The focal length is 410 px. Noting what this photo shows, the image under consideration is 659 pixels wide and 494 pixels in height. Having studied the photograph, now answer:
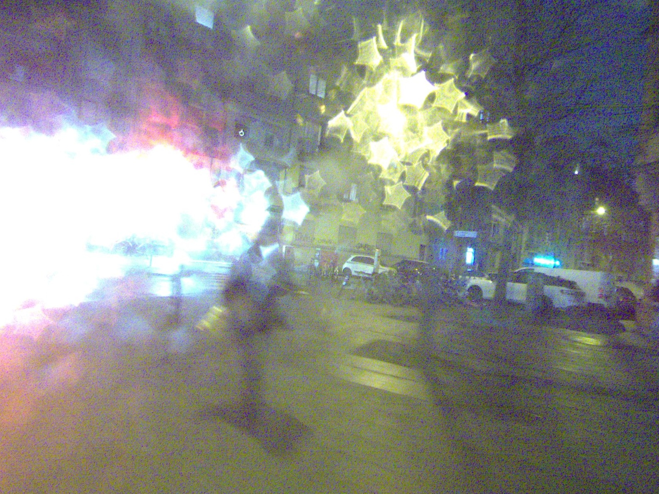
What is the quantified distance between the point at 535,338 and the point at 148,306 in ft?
25.9

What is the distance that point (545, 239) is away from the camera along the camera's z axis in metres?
49.9

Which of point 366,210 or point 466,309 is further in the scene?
point 366,210

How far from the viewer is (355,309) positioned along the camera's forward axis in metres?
10.5

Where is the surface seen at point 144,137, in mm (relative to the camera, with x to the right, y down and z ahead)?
(-9744, -5549, 21817)

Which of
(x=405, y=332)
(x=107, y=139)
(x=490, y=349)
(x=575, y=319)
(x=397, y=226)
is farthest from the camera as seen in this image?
(x=397, y=226)

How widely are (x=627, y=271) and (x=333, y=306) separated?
77.7m

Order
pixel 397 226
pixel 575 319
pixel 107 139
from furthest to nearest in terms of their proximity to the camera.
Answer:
1. pixel 397 226
2. pixel 107 139
3. pixel 575 319

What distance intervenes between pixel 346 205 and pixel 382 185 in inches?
159

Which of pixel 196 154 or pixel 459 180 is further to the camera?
pixel 196 154

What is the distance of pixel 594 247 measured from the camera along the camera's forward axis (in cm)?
5996

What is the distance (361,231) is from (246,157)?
10732mm

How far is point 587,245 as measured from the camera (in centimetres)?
5819

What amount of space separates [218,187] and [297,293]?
2174 cm

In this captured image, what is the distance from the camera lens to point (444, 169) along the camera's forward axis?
214 inches

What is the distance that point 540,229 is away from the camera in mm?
49021

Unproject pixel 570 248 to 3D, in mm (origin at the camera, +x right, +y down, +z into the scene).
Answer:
(33089, 167, 55090)

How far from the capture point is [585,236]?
56.0 m

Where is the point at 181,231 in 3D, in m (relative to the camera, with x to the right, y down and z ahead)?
(-8.35, -0.83, 23.20)

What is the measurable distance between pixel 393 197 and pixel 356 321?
2626 centimetres

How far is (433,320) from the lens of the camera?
218 inches

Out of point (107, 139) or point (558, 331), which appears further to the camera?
point (107, 139)

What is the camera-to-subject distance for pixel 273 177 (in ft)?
90.7
